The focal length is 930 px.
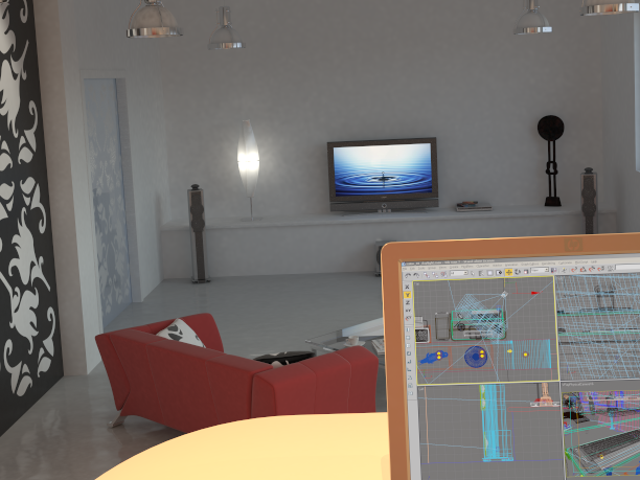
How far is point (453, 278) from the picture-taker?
3.66 feet

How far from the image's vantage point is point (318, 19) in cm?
1144

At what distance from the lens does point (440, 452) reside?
1.12m

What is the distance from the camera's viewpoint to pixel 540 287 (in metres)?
1.11

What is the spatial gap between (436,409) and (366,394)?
15.8 feet

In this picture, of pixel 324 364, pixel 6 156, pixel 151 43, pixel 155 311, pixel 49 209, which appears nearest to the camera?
pixel 324 364

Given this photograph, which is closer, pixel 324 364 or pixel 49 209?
pixel 324 364

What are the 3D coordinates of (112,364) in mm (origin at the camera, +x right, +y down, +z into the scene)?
(-1408, 840, 6387)

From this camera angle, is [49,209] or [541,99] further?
[541,99]

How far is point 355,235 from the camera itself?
11.3m

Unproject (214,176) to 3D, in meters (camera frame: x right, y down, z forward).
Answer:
(-1.34, -0.82, 11.86)

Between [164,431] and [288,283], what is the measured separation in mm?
4485

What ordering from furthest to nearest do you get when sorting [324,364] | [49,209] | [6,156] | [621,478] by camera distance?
[49,209], [6,156], [324,364], [621,478]

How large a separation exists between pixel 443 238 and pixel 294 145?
223 cm

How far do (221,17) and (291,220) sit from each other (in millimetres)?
3147

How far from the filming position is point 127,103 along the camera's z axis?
393 inches

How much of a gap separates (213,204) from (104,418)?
17.7 ft

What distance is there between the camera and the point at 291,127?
11696mm

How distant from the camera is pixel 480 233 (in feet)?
36.7

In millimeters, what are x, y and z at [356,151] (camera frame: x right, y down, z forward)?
(448, -1105, 11461)

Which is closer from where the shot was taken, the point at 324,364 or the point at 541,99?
the point at 324,364

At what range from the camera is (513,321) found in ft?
3.65

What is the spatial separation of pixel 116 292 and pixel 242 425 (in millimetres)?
8234
